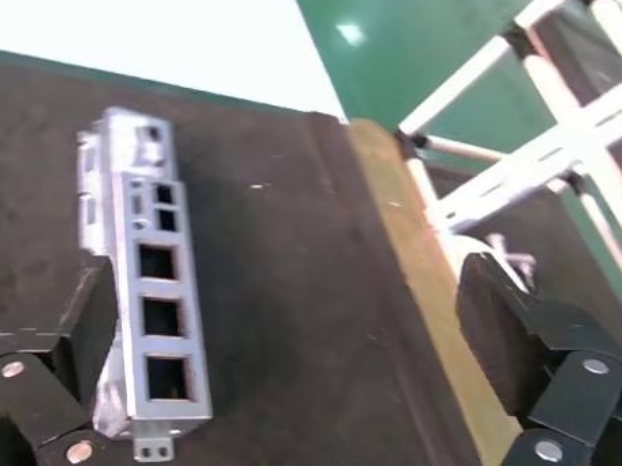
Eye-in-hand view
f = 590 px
The point at 607,407 closer than the point at 122,106? (yes/no) Answer: Yes.
Given 400 mm, is the point at 262,15 nearer the camera than that? (yes/no) Answer: No.
What is the depth separation between the point at 356,301 and the point at 271,60, the farther of the two? Answer: Around 332 mm.
Estimate depth: the point at 365,353. Answer: Around 315 mm.
camera to the point at 166,447 distance pls Answer: Around 213 mm.
Roughly how far is the point at 271,60 from the point at 365,353 in the actual scene? Answer: Around 440 mm.
